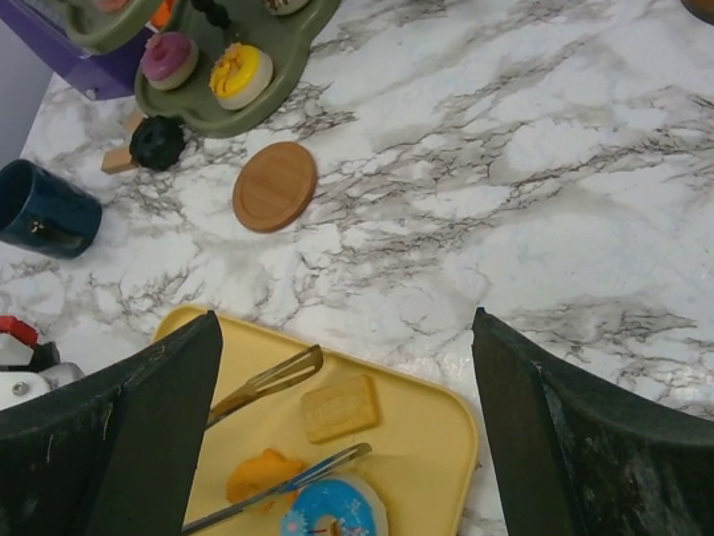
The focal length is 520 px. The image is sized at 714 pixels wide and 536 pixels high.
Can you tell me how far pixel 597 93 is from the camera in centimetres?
36.8

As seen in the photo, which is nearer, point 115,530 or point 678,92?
point 115,530

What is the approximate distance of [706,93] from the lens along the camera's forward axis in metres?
0.33

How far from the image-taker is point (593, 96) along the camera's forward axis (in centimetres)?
36.9

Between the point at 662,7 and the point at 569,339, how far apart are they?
0.25 metres

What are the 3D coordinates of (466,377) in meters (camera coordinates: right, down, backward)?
(0.073, 0.073, -0.348)

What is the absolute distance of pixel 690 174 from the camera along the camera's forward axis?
32.2cm

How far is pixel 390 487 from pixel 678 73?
0.34m

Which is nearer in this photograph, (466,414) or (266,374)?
(466,414)

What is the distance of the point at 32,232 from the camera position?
1.748 feet

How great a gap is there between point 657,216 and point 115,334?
0.49m

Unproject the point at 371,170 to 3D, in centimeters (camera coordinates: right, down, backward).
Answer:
(1.2, -8.2, -44.0)

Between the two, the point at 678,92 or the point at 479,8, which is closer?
the point at 678,92

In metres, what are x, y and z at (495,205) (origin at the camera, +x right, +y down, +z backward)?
(0.101, -0.046, -0.378)

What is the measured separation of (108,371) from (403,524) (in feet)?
0.93

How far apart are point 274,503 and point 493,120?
0.33m

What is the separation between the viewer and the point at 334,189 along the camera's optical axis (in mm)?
453

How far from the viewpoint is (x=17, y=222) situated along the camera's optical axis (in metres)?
0.52

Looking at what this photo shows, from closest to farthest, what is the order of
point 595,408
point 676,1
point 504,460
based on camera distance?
point 595,408 < point 504,460 < point 676,1

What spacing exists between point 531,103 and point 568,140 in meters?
0.04

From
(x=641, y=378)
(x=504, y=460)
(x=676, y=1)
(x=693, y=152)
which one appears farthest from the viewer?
(x=676, y=1)

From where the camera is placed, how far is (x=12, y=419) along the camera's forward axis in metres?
0.08

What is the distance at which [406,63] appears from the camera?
0.46 m
